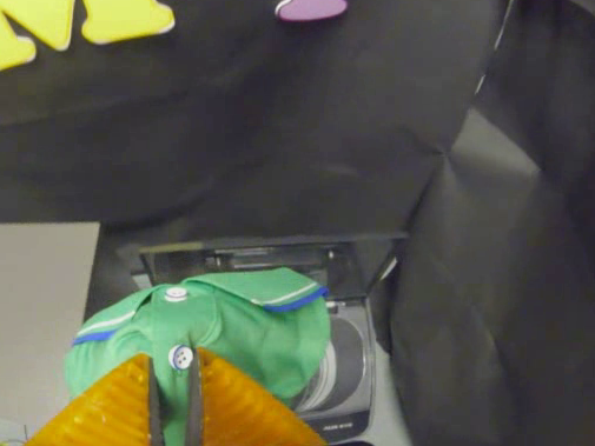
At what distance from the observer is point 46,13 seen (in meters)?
0.396

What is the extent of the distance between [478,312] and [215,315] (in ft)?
2.873

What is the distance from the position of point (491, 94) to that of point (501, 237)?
335 millimetres

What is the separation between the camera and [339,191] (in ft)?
3.536

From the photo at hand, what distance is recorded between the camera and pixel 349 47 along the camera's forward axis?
0.671 metres

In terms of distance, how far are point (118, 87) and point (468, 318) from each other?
3.256ft

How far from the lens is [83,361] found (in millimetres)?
136

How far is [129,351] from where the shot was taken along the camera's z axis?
0.443 ft

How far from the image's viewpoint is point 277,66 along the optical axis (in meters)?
0.674

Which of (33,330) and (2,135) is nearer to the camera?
(33,330)

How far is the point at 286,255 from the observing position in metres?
0.511

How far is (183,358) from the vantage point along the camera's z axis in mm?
129

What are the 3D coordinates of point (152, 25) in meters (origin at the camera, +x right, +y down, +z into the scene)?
(-0.204, -0.359, 0.488)

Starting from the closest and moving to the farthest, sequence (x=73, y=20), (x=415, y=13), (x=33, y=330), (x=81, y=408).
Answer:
(x=81, y=408), (x=33, y=330), (x=73, y=20), (x=415, y=13)

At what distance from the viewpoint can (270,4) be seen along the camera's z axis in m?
0.529

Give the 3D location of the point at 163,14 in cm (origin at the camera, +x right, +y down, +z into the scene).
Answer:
(-18.2, -37.2, 47.6)

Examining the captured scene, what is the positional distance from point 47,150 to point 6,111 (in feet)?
0.520

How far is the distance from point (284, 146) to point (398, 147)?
0.920ft

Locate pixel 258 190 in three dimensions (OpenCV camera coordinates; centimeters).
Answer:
(-10.7, -10.5, 105.1)

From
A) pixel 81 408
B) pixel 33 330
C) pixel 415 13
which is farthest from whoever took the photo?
pixel 415 13

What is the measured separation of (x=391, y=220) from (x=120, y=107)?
0.779m

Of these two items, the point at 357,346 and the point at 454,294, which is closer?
the point at 357,346
